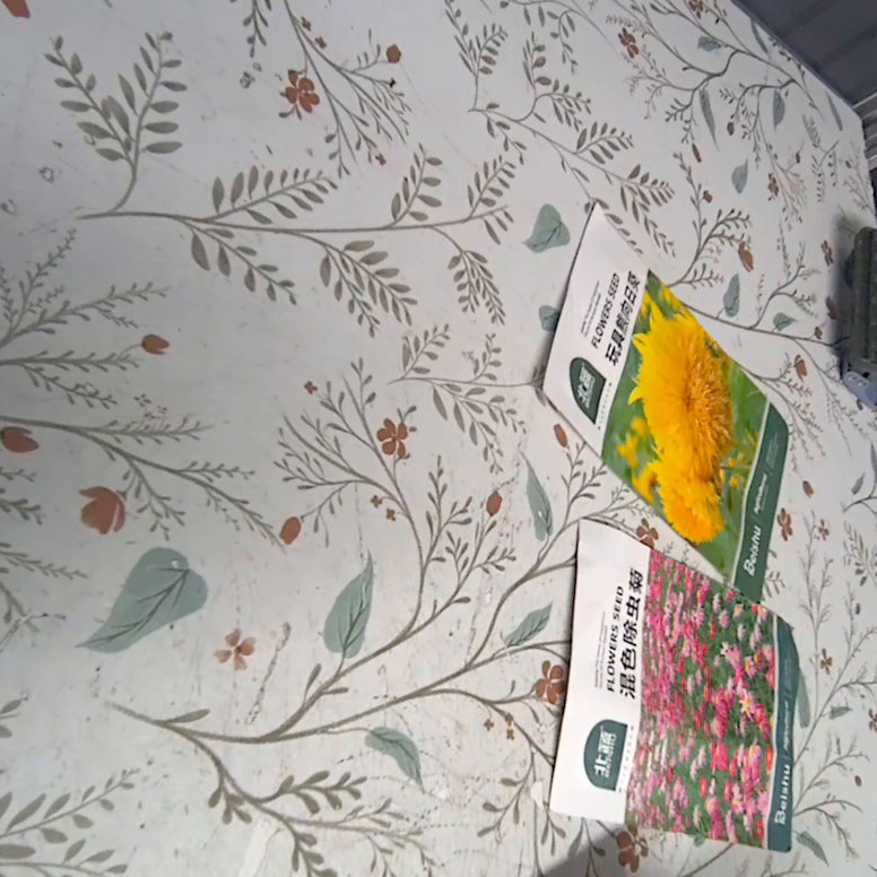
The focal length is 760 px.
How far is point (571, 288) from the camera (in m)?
0.335
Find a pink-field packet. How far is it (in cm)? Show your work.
Location: (680, 693)
Edges: (669, 829), (697, 571)
Apparent span = √((697 − 669)² + (829 − 571)²) = 260 px
Actual span ≈ 11.1 cm
Depth = focal length × actual span / apparent span = 760 × 11.1 / 260 = 32.4 cm
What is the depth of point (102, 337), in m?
0.204
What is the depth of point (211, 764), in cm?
20.7
